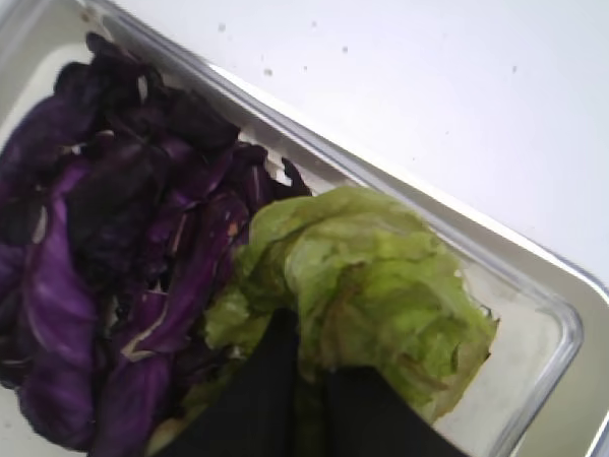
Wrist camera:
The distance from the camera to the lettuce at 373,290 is 9 centimetres.
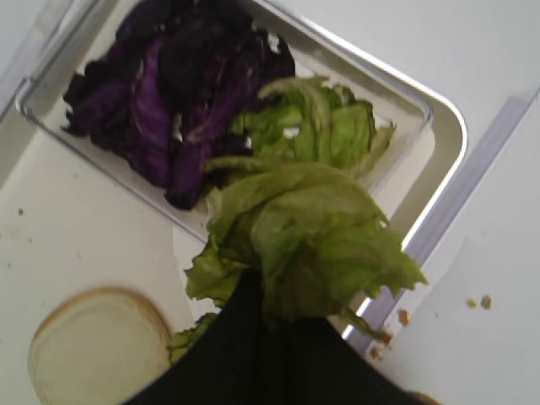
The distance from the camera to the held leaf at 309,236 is 10 centimetres.
